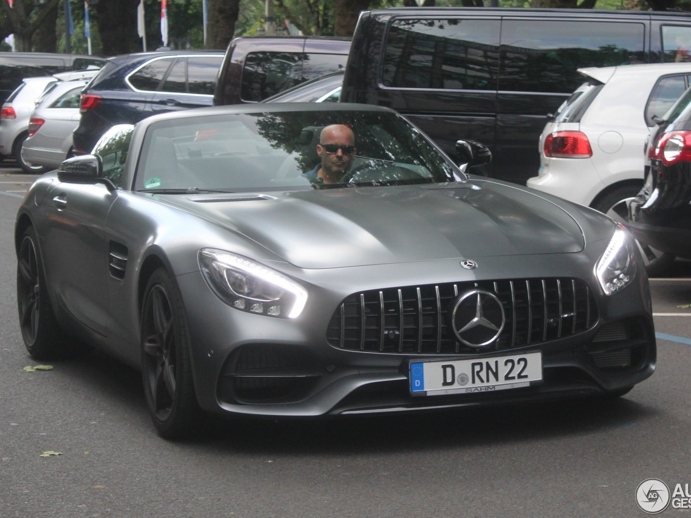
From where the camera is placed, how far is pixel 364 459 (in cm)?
482

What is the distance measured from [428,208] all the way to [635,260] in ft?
2.98

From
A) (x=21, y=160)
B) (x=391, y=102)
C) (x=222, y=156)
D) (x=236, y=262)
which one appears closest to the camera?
(x=236, y=262)

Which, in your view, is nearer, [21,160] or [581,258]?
[581,258]

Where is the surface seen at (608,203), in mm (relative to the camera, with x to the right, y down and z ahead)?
(2014, -423, 9695)

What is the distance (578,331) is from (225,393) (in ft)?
4.62

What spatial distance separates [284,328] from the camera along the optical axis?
15.4 ft

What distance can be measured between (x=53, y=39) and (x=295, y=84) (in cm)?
3758

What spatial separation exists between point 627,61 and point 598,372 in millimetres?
6540

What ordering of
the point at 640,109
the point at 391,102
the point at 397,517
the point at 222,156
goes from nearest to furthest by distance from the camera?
the point at 397,517
the point at 222,156
the point at 640,109
the point at 391,102

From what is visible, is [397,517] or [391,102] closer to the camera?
[397,517]

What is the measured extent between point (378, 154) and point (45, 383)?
2072 millimetres

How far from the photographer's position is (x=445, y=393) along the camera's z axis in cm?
480

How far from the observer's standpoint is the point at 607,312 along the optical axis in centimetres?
507

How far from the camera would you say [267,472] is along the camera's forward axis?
469 cm

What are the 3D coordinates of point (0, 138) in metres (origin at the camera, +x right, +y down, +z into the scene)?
(-6.55, -2.30, 23.98)

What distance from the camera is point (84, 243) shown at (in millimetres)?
6205

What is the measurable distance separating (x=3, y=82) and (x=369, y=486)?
73.3 feet

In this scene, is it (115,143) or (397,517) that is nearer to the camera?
(397,517)

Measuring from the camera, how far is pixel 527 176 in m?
11.3

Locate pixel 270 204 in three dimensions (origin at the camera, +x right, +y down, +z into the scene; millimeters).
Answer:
(-326, -239, 5517)

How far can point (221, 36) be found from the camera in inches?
1113

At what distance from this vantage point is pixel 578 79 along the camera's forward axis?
11219 millimetres
